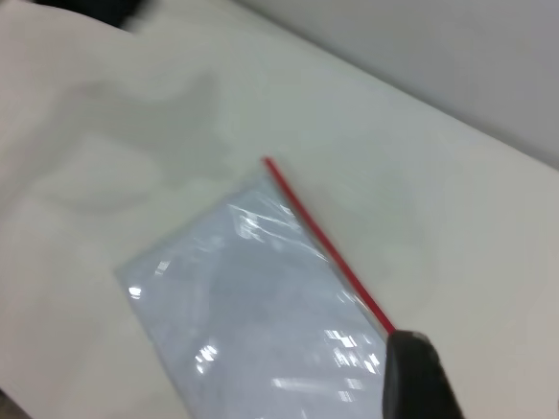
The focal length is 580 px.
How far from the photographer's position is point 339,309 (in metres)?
0.545

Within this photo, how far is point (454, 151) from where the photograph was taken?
602 mm

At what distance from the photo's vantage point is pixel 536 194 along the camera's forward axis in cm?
57.2

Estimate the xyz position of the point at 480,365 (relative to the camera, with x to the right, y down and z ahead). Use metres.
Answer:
(0.174, 0.136, 0.514)

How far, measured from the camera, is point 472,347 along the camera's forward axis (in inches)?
20.53

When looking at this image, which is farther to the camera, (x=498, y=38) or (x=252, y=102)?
(x=252, y=102)

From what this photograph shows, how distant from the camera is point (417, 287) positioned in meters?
0.550

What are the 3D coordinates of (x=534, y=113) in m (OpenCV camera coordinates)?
(0.239, -0.090, 0.558)

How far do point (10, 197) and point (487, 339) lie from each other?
0.519 metres

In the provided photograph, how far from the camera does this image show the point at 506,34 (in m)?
0.496

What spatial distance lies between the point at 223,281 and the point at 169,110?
22.4 cm

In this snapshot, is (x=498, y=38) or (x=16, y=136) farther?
(x=16, y=136)

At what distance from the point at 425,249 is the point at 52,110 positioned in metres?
0.461

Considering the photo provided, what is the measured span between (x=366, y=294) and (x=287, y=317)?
7.7cm

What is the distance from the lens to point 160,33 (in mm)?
725

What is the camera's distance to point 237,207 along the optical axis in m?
0.603

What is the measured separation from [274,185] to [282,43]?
19.0 centimetres

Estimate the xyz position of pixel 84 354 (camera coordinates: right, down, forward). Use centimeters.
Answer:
(-18.8, 14.0, 56.3)

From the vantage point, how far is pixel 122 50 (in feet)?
2.369

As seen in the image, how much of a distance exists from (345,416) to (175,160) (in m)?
0.320
